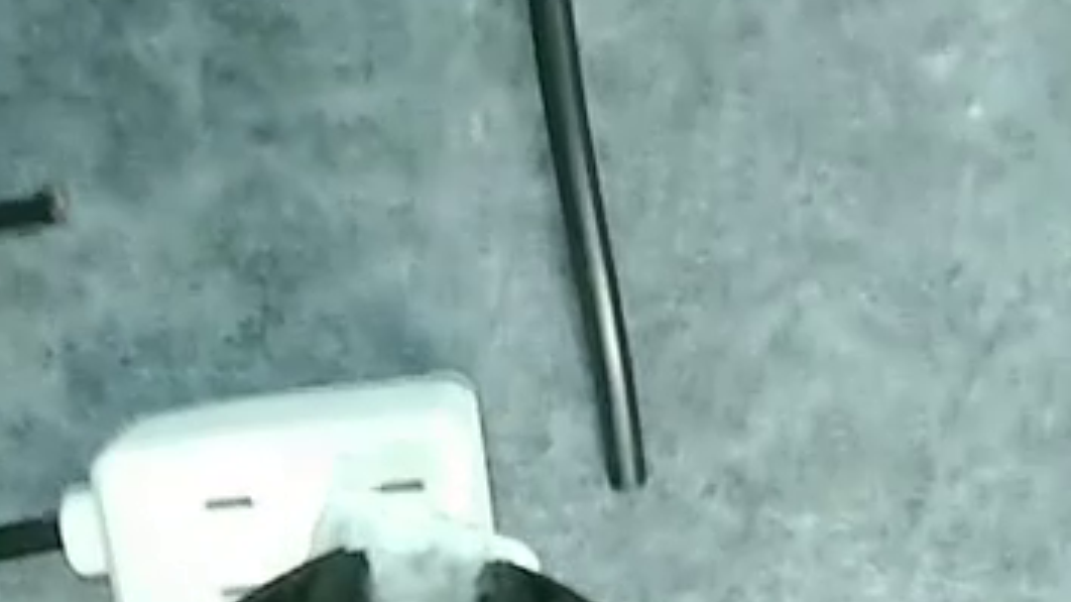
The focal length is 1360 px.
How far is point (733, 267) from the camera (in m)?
0.18
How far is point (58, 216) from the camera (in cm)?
17.1
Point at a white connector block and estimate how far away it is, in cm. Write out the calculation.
Location: (207, 500)
Edge pixels: (72, 562), (479, 416)
Apparent size = √((479 - 72)² + (562 - 416)²) = 432 px
Physical size ≈ 5.9 cm
Depth = focal length · physical size / apparent size = 1360 · 5.9 / 432 = 18.6 cm
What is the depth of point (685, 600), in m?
0.19
